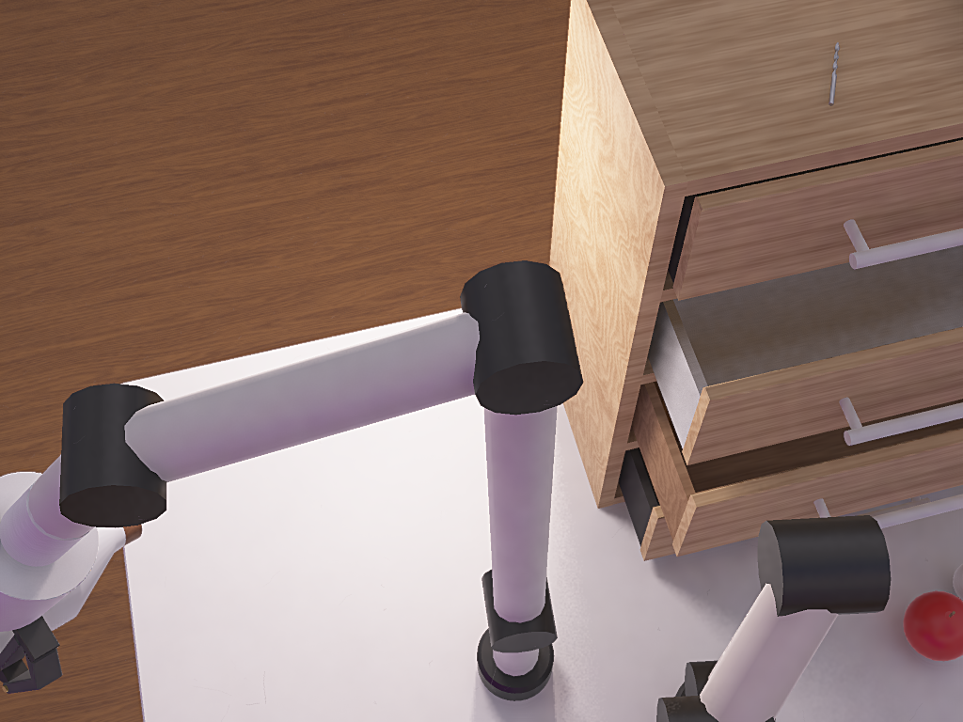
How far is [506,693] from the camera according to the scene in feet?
3.537

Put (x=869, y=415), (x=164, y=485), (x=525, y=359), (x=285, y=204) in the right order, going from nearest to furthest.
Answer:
(x=525, y=359)
(x=164, y=485)
(x=869, y=415)
(x=285, y=204)

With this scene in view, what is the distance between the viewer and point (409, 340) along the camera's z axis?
0.594m

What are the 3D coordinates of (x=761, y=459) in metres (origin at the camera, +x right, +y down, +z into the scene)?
(0.248, 0.087, 1.065)

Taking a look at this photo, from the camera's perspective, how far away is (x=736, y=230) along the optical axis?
2.599ft

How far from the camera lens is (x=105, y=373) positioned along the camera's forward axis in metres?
2.319

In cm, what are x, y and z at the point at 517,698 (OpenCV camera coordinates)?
(3.3, 30.6, 108.9)

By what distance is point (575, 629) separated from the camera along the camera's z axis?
113.5 centimetres

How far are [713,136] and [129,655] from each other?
1.615 meters

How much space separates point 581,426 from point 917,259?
1.151ft

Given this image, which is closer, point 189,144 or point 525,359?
point 525,359

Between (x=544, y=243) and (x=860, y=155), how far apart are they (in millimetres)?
1701

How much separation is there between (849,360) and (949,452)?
0.183m

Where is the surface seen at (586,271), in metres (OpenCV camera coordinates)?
(0.088, -0.076, 1.012)

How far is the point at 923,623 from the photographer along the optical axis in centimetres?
108.6

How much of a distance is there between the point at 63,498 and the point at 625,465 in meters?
0.645

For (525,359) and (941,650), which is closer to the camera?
(525,359)

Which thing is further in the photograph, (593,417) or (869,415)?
(593,417)

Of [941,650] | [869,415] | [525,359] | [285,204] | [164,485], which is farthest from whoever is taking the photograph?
[285,204]

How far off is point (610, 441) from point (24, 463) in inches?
59.45

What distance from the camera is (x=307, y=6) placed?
280.6 centimetres

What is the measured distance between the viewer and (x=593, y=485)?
46.81 inches

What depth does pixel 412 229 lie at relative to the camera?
2486 millimetres
